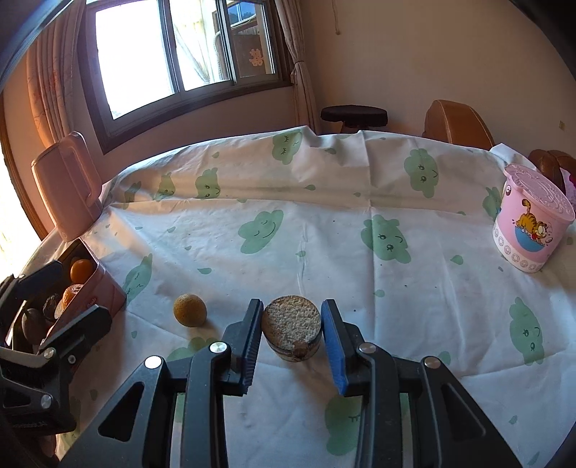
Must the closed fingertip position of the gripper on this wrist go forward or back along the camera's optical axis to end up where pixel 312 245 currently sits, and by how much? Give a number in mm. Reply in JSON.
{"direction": "forward", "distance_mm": 66}

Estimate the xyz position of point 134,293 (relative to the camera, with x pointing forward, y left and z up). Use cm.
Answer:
(18.1, 15.9, -4.7)

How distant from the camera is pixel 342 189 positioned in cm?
24.1

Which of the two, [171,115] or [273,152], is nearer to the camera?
[273,152]

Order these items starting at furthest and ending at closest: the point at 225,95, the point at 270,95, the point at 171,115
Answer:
the point at 270,95
the point at 225,95
the point at 171,115

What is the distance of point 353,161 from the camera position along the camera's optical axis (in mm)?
237

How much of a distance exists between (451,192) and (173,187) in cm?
39.6

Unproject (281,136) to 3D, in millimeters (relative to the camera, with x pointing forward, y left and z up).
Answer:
(277, 12, 153)

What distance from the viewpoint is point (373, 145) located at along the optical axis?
0.239m

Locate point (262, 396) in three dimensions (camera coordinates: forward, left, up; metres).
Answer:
(0.110, 0.017, -0.089)

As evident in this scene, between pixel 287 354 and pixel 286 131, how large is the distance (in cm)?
28.2

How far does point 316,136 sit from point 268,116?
5.708 ft

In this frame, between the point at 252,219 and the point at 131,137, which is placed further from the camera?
the point at 131,137

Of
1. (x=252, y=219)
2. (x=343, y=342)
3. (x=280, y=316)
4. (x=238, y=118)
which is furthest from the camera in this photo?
(x=238, y=118)

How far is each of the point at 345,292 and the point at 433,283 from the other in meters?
0.075

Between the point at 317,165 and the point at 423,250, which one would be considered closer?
the point at 423,250

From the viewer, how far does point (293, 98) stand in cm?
184.9

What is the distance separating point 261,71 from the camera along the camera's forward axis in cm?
156.2

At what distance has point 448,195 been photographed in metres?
0.207

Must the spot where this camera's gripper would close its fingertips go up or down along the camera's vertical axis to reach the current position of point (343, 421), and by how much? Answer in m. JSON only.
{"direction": "down", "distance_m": 0.059}

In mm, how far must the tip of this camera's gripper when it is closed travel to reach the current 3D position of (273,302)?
16

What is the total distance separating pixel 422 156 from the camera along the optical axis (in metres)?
0.217

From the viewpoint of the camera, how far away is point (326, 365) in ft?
0.389

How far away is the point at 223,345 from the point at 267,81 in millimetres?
2172

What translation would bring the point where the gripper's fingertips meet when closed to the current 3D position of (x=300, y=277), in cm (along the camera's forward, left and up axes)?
(4.1, -0.7, 1.4)

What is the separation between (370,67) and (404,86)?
370mm

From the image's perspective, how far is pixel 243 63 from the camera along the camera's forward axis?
53.58 inches
